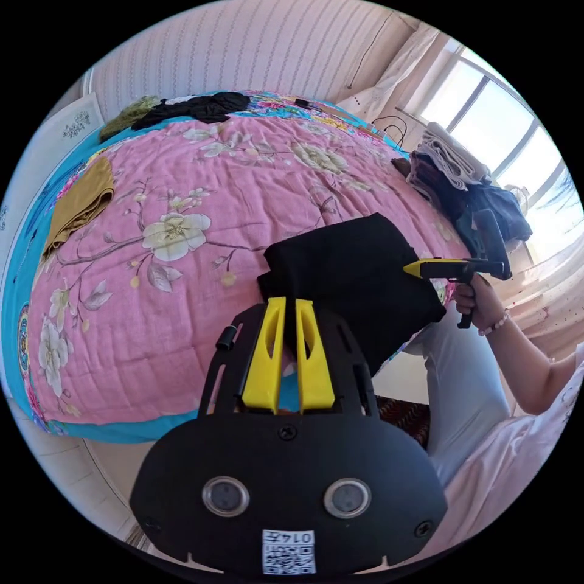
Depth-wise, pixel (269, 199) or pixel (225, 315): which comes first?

Pixel (225, 315).

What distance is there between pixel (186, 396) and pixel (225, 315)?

Around 12 cm.

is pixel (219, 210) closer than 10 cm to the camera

No.

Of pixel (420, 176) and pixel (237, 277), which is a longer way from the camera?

Pixel (420, 176).

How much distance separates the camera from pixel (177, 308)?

Around 20 cm.

